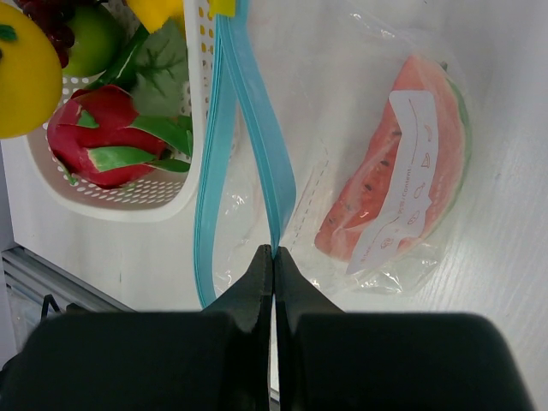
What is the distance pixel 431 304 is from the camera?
274 mm

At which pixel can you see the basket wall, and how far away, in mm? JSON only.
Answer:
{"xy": [201, 86], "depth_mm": 229}

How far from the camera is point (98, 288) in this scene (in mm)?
505

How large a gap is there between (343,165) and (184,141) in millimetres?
155

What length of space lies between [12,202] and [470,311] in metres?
0.686

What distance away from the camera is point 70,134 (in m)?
0.289

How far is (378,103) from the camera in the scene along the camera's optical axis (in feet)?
0.842

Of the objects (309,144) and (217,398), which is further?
(309,144)

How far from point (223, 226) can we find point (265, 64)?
16.6 centimetres

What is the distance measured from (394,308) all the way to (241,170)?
0.622 ft

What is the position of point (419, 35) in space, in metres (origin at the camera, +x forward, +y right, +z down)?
(0.233, 0.100, -0.122)

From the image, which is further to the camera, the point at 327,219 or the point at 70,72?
the point at 70,72

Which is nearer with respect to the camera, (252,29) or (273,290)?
(273,290)

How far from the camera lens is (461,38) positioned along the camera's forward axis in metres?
0.222

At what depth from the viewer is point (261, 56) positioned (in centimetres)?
29.2

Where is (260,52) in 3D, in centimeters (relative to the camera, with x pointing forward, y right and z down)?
(29.2, -1.5, -13.7)

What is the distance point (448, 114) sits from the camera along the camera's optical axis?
0.222 metres

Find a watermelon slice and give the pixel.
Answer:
(372,190)

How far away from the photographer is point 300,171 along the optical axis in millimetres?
302

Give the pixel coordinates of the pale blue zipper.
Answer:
(266, 153)
